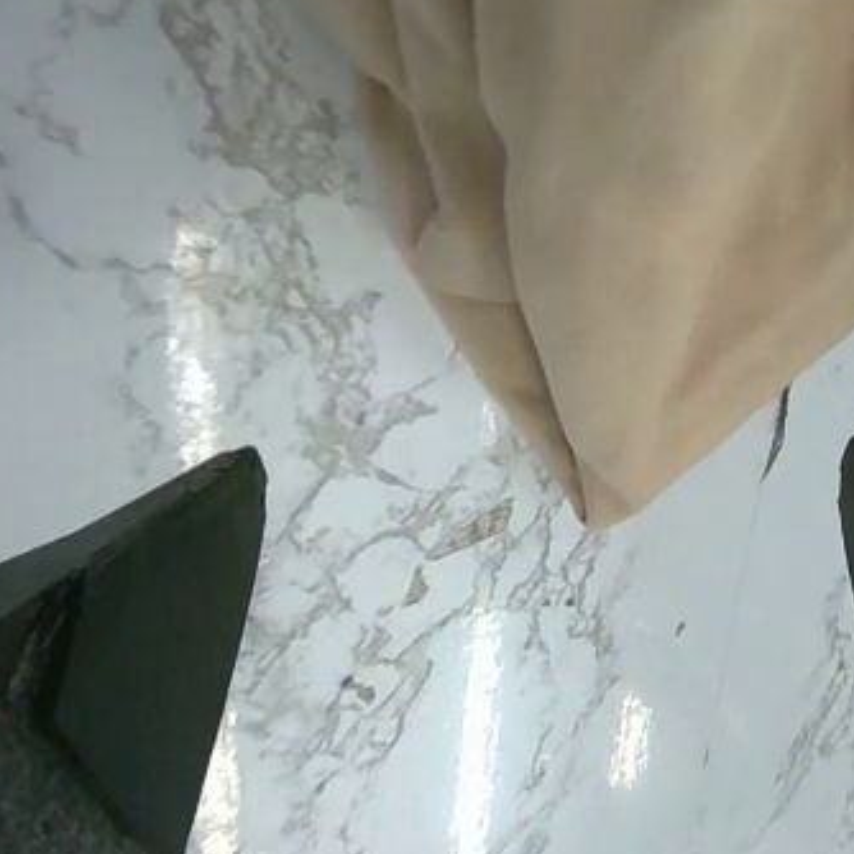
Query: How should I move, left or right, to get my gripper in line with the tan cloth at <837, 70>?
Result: With the gripper as reference, the tan cloth at <837, 70> sits to the right.
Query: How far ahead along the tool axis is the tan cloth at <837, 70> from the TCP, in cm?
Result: Along the tool axis, the tan cloth at <837, 70> sits beyond the tool tip by 11.1 cm.
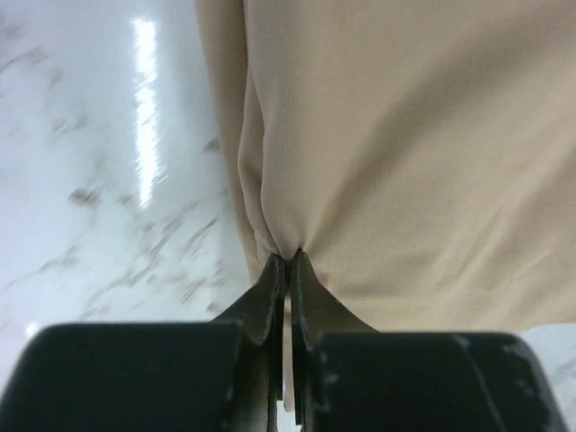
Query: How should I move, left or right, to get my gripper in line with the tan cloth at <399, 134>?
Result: With the gripper as reference, the tan cloth at <399, 134> sits to the right.
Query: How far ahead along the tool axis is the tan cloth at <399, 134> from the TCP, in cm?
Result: Along the tool axis, the tan cloth at <399, 134> sits beyond the tool tip by 4.4 cm.
